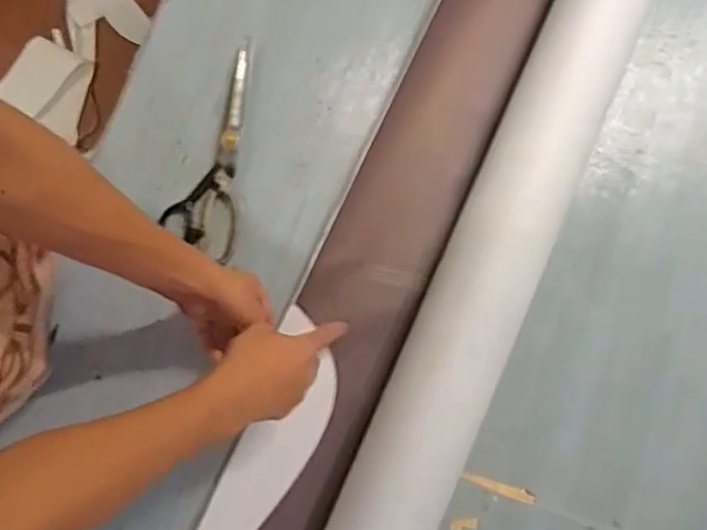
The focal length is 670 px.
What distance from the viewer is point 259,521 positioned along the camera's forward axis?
662 millimetres

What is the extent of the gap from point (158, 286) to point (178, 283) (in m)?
0.02

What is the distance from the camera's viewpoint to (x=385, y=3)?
755 mm

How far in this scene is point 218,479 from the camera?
667mm

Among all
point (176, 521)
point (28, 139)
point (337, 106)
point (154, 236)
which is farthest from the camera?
point (337, 106)

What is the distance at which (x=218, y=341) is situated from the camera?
2.091 feet

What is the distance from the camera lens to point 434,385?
0.69 m

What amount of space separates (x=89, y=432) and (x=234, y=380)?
0.424 ft

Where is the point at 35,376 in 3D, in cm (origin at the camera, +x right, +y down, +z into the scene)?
(-29.1, 10.3, 58.5)

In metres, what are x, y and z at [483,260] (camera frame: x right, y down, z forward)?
(0.126, -0.005, 0.681)

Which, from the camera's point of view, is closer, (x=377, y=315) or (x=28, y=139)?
(x=28, y=139)

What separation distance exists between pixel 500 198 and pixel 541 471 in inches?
10.74

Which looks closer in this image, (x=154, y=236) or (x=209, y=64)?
(x=154, y=236)

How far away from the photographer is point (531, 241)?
67.9 centimetres

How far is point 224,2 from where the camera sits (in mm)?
729

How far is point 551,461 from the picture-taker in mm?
703

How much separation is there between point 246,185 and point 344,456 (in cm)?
29.7

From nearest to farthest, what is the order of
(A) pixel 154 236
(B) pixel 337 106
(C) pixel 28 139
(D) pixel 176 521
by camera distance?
(C) pixel 28 139, (A) pixel 154 236, (D) pixel 176 521, (B) pixel 337 106

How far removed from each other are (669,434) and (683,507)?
69 mm

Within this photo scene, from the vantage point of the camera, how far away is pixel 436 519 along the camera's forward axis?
660 millimetres

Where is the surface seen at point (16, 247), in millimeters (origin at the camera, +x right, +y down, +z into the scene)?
(-284, -14, 531)

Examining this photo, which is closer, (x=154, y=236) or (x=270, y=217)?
(x=154, y=236)

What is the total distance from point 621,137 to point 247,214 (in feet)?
1.37
